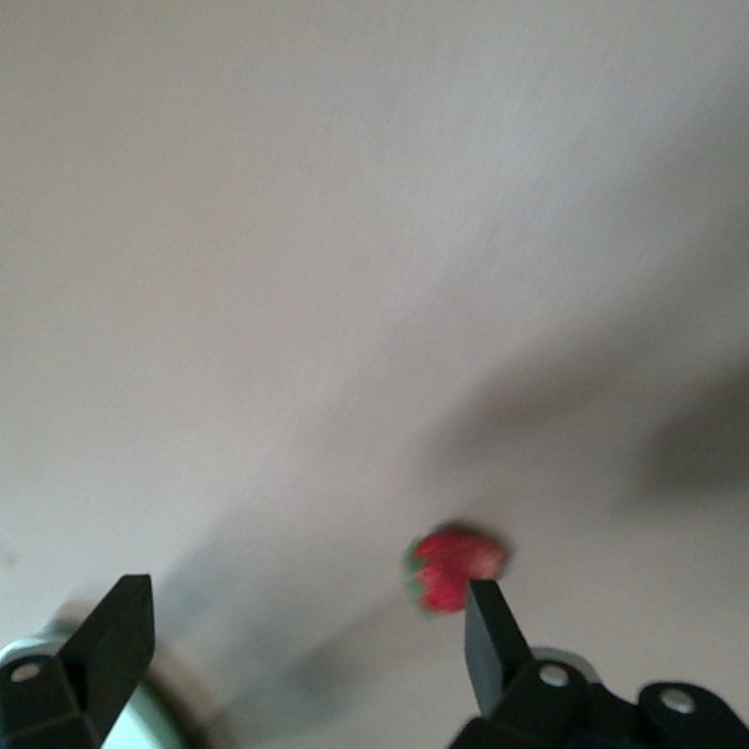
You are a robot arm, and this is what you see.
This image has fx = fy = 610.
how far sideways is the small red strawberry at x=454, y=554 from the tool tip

Right 0.052 m

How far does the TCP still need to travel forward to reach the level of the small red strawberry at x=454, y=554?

0.072 m

